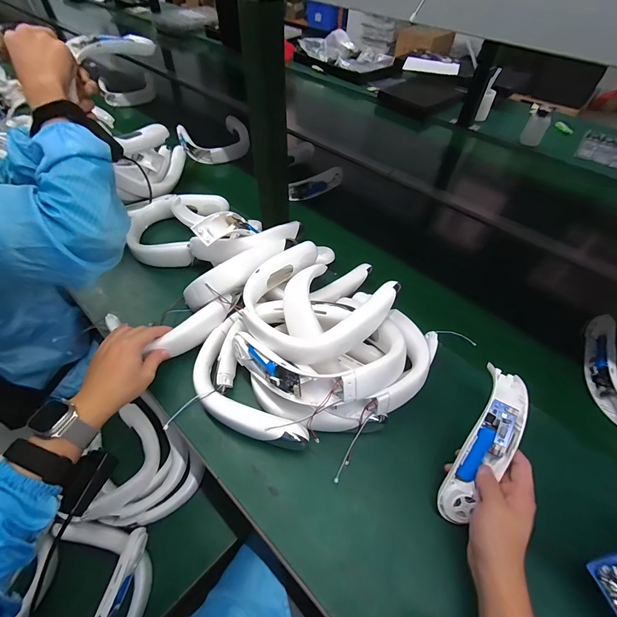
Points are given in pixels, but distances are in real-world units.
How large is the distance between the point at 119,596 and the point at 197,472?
198 millimetres

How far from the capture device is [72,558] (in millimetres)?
563

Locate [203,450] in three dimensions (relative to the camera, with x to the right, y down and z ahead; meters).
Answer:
(-0.143, 0.193, 0.440)

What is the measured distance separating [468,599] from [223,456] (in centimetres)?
31.9

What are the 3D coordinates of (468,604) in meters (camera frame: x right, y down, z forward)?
(0.168, 0.312, 0.340)

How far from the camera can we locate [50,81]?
44.3 centimetres

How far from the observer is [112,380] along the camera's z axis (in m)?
0.406

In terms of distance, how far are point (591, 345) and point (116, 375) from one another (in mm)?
760

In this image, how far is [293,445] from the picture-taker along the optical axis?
16.90 inches

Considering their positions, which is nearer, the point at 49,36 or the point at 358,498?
the point at 358,498

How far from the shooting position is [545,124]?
1.044m

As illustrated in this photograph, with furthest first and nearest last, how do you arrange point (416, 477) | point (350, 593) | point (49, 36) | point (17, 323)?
point (17, 323) → point (49, 36) → point (416, 477) → point (350, 593)

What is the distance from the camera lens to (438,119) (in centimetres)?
123.9

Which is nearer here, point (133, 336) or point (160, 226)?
point (133, 336)

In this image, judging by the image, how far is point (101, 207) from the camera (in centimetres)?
42.9

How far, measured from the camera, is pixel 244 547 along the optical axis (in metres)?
0.539

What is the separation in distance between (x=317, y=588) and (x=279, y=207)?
56.8 cm

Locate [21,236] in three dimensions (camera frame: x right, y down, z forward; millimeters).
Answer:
(-346, -86, 389)

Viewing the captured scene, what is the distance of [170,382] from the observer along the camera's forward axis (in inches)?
20.10

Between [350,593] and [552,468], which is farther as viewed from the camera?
[552,468]

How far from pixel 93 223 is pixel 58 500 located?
0.328 metres

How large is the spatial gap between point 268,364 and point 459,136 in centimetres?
125.2

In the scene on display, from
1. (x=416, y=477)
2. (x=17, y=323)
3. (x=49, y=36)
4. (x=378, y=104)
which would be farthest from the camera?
(x=378, y=104)
